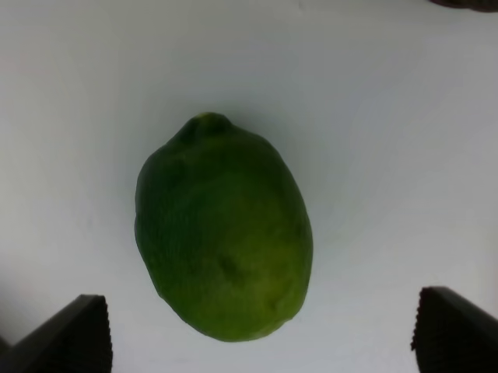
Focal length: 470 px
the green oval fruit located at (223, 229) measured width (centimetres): 6.3
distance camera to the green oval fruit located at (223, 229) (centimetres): 15.7
